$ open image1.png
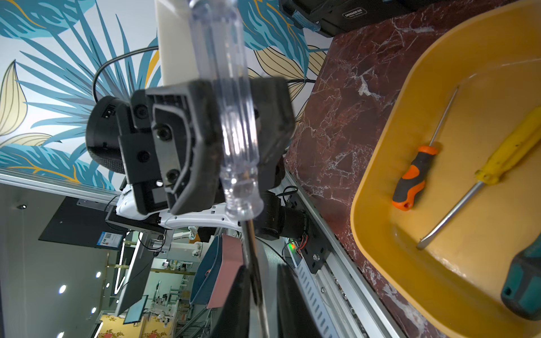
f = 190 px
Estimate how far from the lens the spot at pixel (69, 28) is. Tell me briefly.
Approximately 459 mm.
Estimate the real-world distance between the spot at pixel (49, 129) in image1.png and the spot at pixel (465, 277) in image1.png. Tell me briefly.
Approximately 895 mm.
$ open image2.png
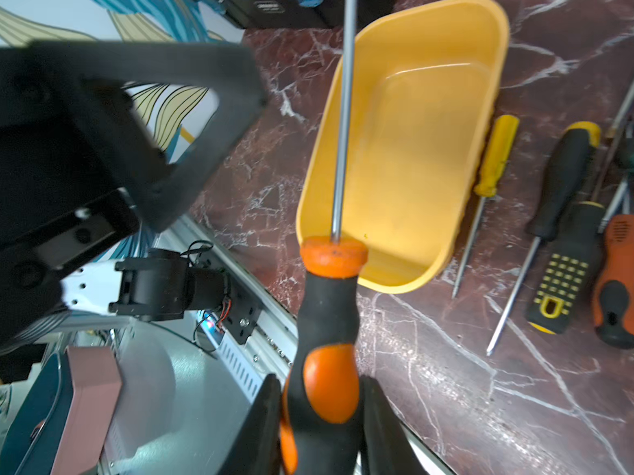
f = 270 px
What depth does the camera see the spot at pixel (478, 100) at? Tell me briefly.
Close to 262 mm.
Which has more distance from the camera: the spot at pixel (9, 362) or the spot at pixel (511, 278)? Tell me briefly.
I think the spot at pixel (9, 362).
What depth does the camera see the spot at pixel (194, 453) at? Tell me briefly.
It's 453 mm away.
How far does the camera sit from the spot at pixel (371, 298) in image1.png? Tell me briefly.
Close to 266 mm.
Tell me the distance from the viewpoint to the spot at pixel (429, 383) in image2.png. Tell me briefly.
258 mm or so.
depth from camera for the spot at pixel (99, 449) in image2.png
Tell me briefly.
About 647 mm from the camera.
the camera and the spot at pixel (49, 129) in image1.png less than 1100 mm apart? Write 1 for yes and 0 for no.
1
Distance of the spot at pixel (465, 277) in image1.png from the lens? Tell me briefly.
185 mm.
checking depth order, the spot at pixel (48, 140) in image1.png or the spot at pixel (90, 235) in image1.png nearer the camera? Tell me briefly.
That's the spot at pixel (48, 140) in image1.png.
